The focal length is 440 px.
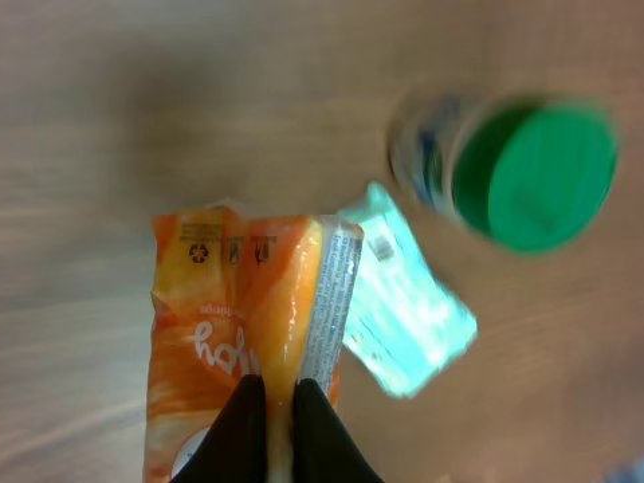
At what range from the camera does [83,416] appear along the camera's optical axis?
0.798 feet

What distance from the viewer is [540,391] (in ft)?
1.30

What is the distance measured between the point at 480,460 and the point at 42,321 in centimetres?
38.1

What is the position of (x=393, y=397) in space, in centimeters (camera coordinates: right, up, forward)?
(5.3, -11.7, 33.1)

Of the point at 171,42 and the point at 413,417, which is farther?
the point at 413,417

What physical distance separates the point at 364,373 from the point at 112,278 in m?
0.18

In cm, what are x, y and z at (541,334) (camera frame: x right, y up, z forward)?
(17.5, -7.5, 36.4)

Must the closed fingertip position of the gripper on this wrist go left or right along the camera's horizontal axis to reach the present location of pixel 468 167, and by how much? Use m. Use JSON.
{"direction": "right", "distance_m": 0.069}

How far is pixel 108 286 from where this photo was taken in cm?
21.8

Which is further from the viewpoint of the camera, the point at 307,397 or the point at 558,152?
the point at 558,152

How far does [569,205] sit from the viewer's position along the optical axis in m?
0.19

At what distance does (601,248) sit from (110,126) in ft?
1.15

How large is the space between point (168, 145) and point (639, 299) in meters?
0.40

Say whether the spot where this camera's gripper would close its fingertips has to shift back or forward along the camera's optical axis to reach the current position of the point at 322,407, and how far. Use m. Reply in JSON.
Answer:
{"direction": "back", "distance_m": 0.018}

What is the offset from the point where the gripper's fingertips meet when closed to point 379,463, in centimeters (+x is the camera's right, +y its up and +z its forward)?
(5.4, -14.5, 26.1)

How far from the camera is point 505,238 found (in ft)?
0.61

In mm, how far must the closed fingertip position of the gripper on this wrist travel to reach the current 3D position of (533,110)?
146

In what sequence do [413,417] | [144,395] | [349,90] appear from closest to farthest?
[349,90] → [144,395] → [413,417]

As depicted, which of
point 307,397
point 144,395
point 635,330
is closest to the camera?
point 307,397

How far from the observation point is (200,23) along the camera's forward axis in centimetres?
18.8

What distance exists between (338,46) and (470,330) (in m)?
0.20

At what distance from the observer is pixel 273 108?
21.4 centimetres

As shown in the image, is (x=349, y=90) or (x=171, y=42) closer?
(x=171, y=42)

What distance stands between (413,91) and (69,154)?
17.7 cm

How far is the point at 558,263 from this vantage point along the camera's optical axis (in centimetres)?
33.7

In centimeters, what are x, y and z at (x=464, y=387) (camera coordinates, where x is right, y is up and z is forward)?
(11.3, -11.6, 35.6)

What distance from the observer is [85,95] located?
0.596 ft
